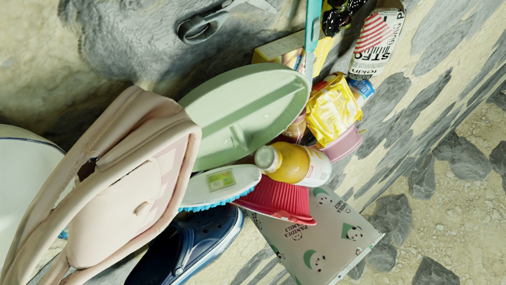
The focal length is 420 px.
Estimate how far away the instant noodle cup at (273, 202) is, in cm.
80.1
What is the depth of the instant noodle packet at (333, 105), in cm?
79.1
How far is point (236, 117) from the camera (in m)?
0.567
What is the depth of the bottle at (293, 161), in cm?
71.5
